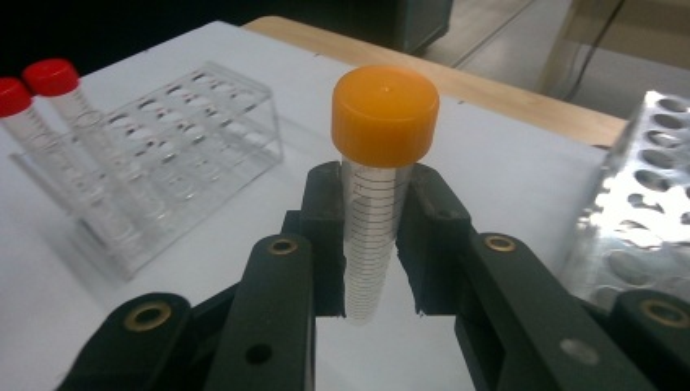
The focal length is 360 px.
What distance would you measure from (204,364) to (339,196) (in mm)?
43

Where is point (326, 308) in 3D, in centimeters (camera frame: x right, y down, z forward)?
(-0.4, 2.6, 8.0)

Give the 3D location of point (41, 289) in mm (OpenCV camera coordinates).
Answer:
(-204, 63, 236)

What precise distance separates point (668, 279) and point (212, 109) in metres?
0.278

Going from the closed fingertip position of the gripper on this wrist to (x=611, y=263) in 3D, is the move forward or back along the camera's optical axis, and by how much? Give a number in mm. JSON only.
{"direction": "forward", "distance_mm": 48}

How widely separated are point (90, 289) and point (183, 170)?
100 millimetres

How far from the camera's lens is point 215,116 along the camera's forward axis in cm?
25.2

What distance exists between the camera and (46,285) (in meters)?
0.238

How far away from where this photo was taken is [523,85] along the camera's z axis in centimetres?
169.9

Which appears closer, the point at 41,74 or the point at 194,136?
the point at 41,74

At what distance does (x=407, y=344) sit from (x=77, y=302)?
0.214 m

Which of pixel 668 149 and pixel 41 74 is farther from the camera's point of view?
pixel 668 149

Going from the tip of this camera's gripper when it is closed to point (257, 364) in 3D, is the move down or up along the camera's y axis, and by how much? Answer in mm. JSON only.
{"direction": "down", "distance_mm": 18}

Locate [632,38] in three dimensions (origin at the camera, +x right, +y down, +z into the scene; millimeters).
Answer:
(914, -499, 1116)

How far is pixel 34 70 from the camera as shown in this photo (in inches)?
7.13

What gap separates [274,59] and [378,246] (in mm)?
417

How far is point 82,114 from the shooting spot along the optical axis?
195 mm

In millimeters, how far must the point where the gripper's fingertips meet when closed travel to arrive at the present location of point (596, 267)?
118

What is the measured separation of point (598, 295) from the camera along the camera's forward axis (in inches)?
5.91

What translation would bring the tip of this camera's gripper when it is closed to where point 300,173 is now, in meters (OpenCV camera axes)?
(-0.047, -0.026, 0.197)

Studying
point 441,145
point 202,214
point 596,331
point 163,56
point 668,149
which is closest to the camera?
point 596,331

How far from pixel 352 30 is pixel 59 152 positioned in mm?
1429

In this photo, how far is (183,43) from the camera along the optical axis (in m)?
0.492

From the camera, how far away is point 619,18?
3.620 feet

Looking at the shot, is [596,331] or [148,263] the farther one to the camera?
[148,263]

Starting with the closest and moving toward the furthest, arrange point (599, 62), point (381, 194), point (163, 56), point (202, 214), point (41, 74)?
point (381, 194), point (41, 74), point (202, 214), point (163, 56), point (599, 62)

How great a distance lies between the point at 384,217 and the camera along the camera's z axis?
0.276ft
